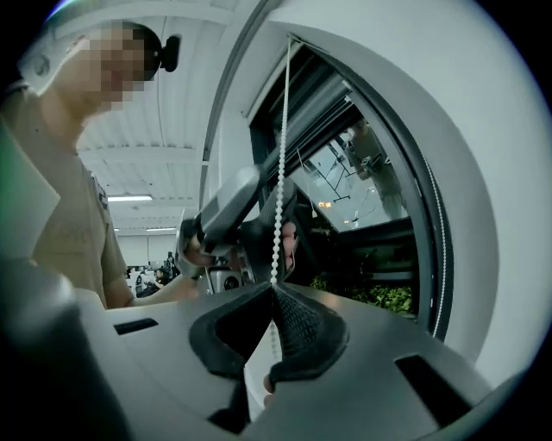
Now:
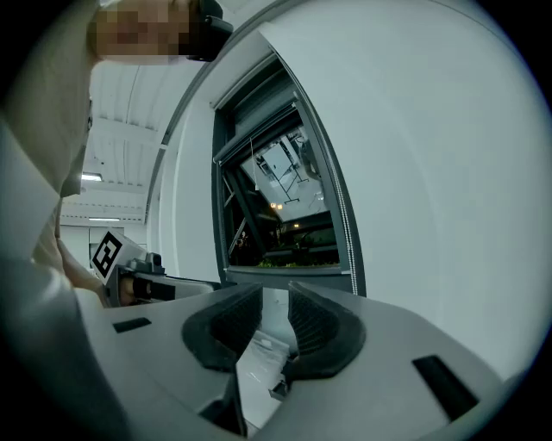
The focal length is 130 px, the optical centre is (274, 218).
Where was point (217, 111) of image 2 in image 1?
[251, 120]
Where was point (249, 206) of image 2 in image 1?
[300, 219]
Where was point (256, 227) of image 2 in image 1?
[309, 243]
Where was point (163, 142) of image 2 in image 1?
[204, 159]
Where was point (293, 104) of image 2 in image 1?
[347, 98]
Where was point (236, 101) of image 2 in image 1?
[269, 103]
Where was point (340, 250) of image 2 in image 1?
[421, 307]
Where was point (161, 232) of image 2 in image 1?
hidden
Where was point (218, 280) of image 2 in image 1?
hidden
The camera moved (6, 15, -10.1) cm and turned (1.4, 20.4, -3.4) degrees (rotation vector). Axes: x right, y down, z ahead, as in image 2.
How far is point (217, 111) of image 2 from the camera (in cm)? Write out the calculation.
In image 1: (251, 120)
Lens distortion: too large to triangulate
Depth by eye ~ 102.1 cm
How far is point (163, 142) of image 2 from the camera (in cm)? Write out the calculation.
In image 1: (204, 159)
Lens distortion: too large to triangulate
Depth by eye ~ 134.9 cm
